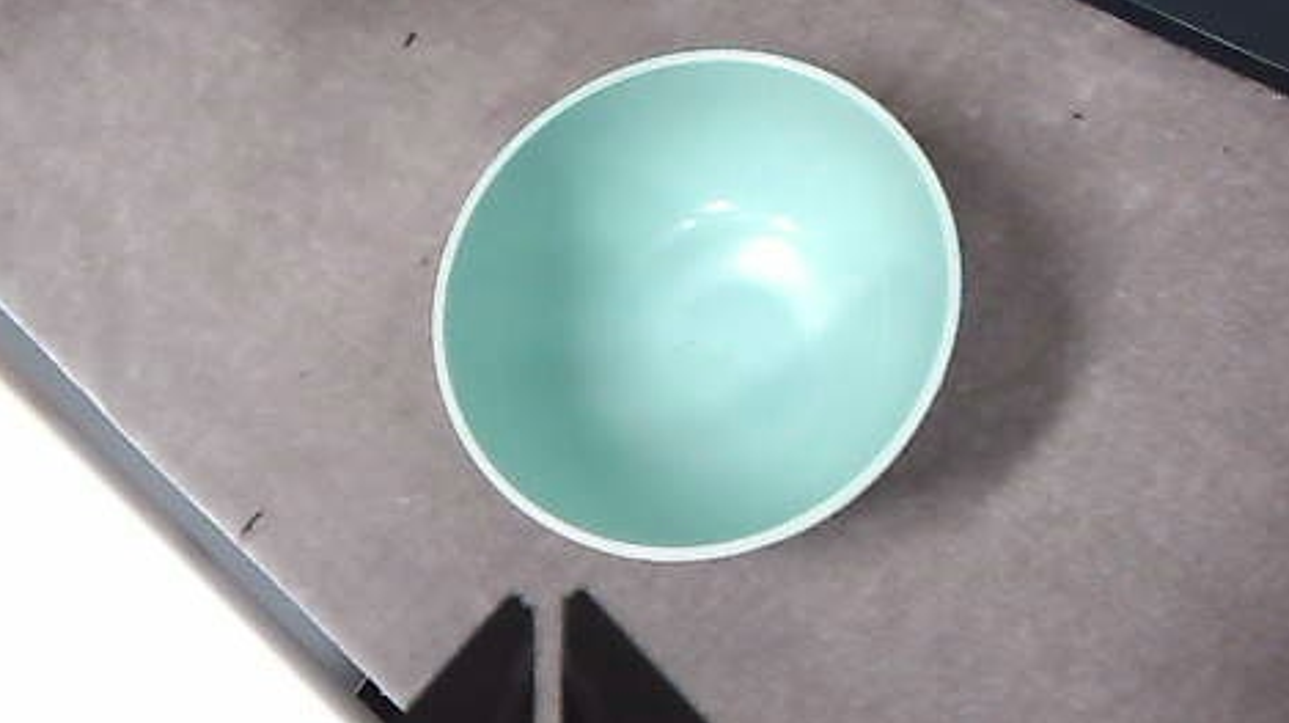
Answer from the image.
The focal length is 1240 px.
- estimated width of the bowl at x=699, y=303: 11.9 cm
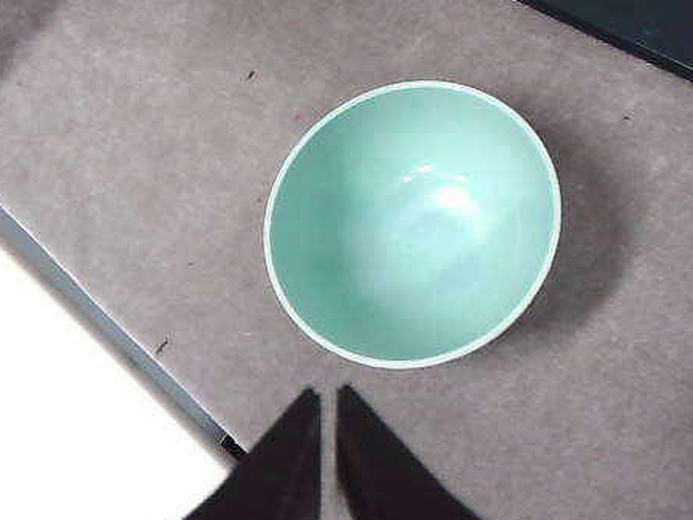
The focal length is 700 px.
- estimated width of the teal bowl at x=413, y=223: 11.9 cm
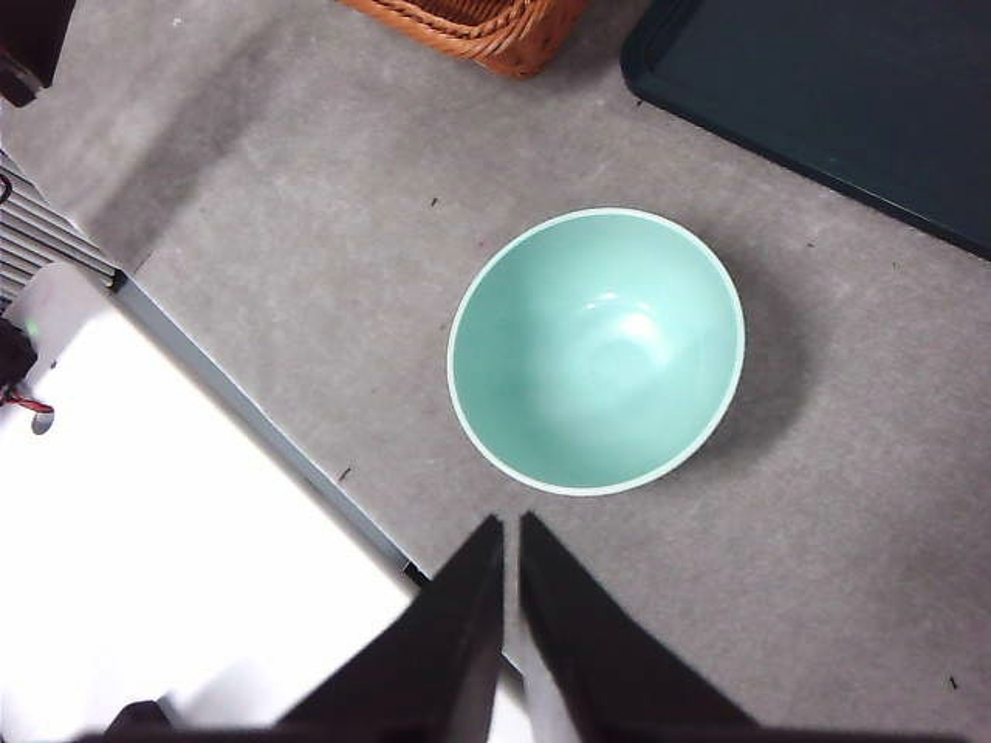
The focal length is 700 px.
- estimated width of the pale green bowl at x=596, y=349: 11.9 cm
